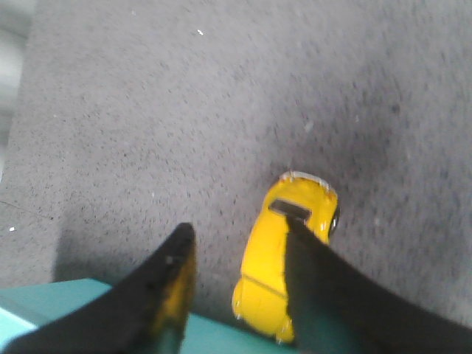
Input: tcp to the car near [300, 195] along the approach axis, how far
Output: 10.3 centimetres
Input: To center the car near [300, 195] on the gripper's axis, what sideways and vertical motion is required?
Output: Right by 4.1 centimetres; down by 2.5 centimetres
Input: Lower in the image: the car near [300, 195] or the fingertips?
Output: The fingertips
